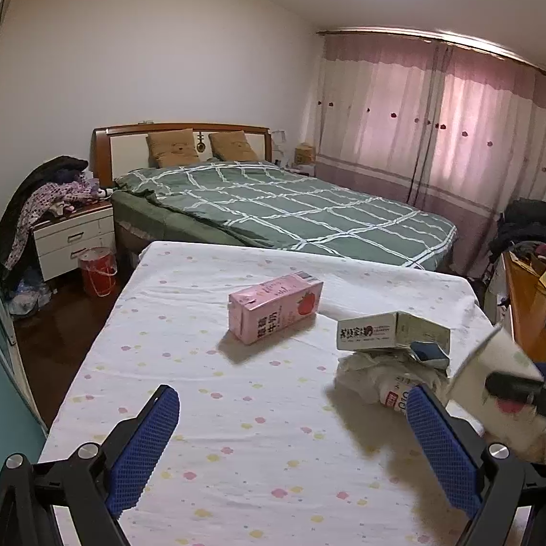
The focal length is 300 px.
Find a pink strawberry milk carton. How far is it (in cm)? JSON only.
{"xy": [263, 308], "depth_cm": 31.9}
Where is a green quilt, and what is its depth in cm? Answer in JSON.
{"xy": [263, 204], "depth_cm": 156.3}
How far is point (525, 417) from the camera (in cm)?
14.5
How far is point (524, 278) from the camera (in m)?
1.343
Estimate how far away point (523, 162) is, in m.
1.918
